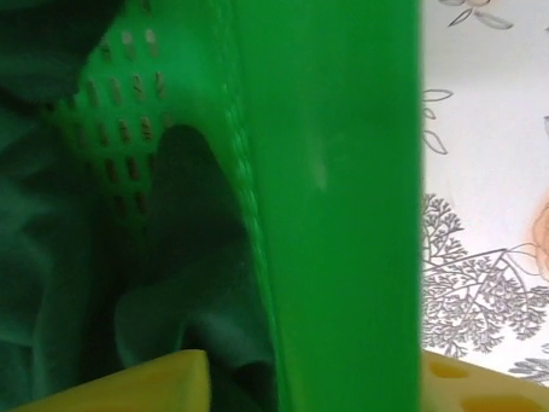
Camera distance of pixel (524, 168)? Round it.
about 15 cm

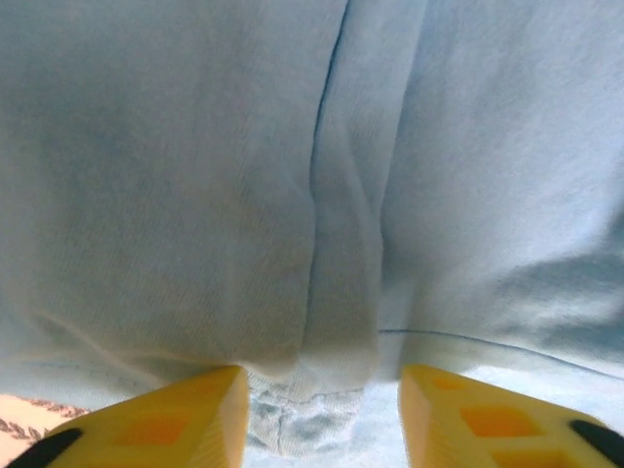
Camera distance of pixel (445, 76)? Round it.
about 6 cm

